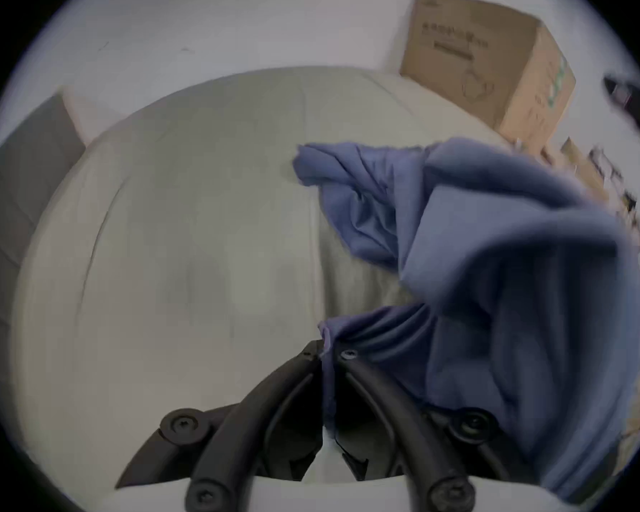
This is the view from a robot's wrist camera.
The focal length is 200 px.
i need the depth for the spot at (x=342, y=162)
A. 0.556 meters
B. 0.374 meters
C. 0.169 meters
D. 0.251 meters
C.
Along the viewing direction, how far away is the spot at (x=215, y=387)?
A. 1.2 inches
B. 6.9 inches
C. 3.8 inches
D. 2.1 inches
C.
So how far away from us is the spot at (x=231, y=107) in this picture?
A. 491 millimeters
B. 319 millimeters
B.
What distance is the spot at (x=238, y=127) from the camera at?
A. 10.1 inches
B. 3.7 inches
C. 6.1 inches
A.
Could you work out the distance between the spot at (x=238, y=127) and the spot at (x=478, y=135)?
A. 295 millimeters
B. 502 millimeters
B.
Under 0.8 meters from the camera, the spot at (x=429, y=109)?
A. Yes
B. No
A.
